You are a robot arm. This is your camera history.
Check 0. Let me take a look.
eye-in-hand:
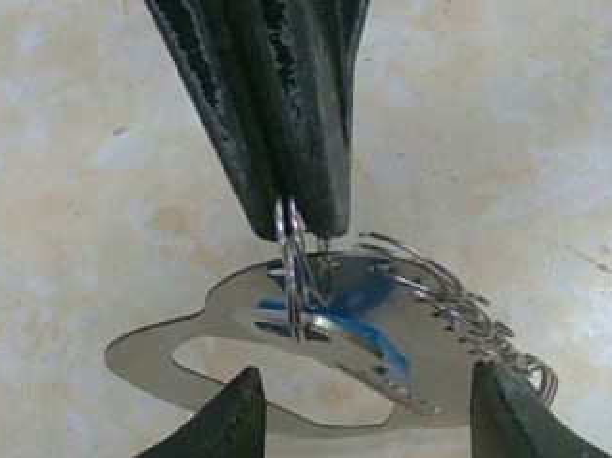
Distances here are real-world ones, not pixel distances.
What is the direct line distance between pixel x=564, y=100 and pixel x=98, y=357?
~9.0in
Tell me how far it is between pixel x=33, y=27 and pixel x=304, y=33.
~14.9in
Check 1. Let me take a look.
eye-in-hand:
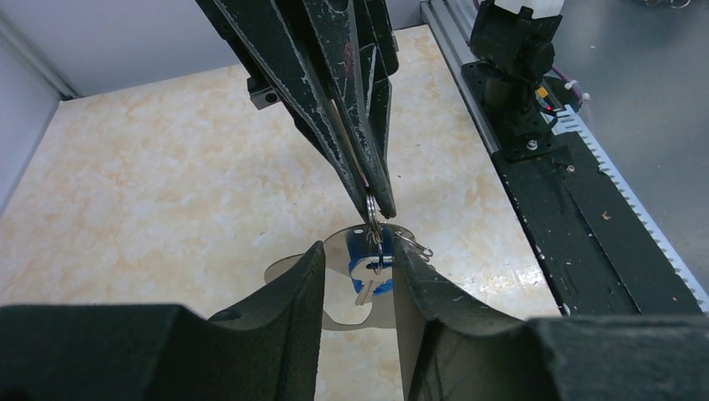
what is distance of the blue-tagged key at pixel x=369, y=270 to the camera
~6.1in
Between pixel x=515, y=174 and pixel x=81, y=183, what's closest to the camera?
Pixel x=515, y=174
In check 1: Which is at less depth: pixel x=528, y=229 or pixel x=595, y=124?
Pixel x=528, y=229
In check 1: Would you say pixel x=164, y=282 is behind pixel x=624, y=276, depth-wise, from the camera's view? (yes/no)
Yes
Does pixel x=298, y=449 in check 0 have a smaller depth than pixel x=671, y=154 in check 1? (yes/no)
Yes
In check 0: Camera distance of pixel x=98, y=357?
~14.2in
